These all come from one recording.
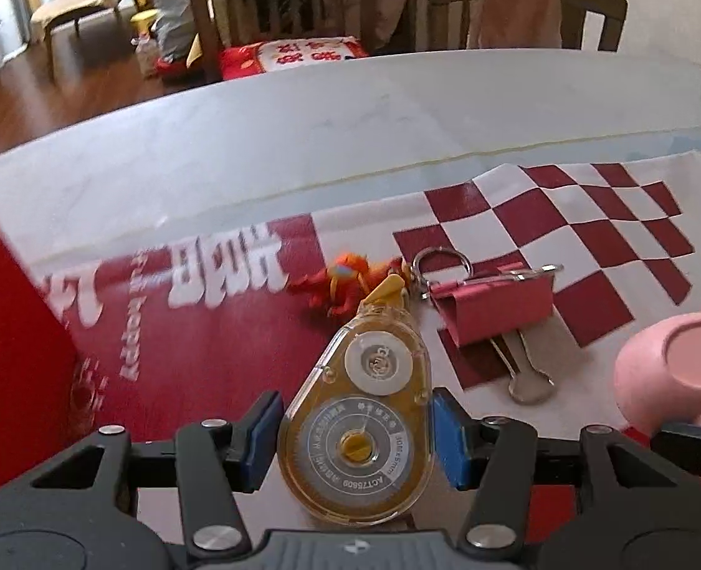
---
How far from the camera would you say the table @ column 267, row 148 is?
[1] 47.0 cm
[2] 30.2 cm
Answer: 2
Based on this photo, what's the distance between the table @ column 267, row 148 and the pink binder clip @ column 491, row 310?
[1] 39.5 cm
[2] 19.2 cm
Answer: 2
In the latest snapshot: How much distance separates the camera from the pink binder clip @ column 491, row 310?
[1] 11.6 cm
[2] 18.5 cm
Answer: 2
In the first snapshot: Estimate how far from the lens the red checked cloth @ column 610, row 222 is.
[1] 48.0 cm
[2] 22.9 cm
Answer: 2
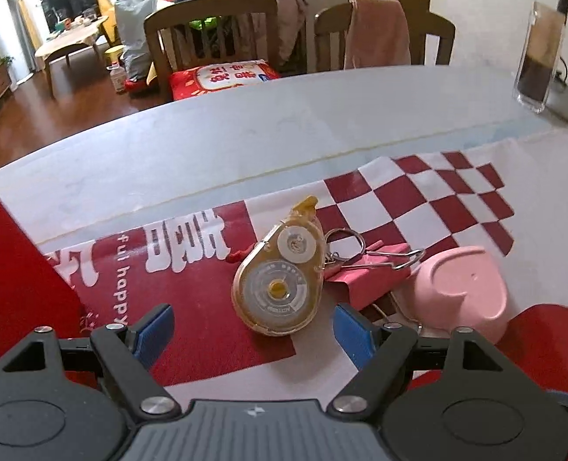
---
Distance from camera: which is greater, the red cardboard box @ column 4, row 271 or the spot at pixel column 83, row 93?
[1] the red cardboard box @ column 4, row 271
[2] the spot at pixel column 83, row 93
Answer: 2
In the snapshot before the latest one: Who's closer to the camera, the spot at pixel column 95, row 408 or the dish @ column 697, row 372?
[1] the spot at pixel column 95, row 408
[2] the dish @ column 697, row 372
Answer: 2
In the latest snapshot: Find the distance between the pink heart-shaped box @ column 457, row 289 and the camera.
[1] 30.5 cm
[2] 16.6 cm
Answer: 2
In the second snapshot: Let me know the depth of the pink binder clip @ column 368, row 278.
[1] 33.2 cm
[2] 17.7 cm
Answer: 2
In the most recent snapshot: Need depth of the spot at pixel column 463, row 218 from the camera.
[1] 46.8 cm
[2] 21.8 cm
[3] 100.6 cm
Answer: 2
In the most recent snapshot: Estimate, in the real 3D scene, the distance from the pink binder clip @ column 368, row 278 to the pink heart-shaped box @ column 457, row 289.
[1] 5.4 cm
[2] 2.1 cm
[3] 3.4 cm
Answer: 1
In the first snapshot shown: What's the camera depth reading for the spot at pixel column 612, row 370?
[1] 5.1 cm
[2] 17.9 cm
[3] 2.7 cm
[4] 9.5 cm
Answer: 2
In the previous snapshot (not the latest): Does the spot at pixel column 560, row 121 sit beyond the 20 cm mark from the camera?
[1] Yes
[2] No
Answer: 1
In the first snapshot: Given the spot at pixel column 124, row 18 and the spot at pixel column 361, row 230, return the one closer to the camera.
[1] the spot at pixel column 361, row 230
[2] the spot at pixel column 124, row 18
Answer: 1
